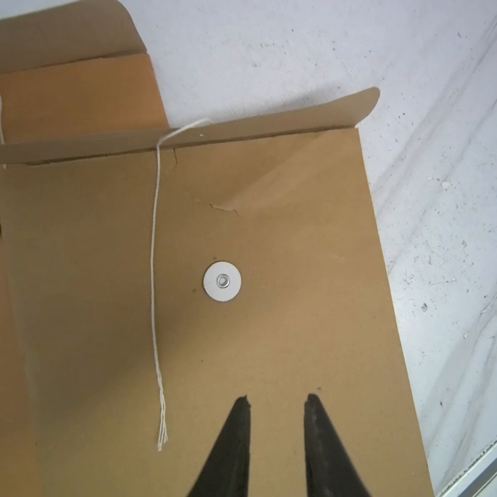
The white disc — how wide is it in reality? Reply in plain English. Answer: Probably around 2.4 centimeters.
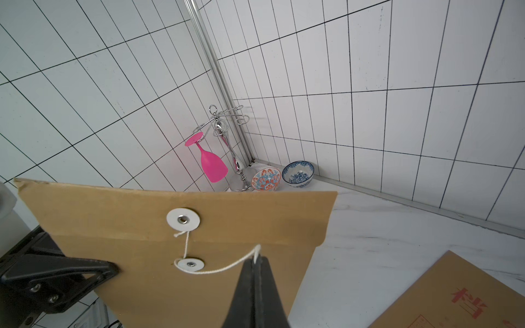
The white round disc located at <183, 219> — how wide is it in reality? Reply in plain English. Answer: Probably around 2.6 centimeters.
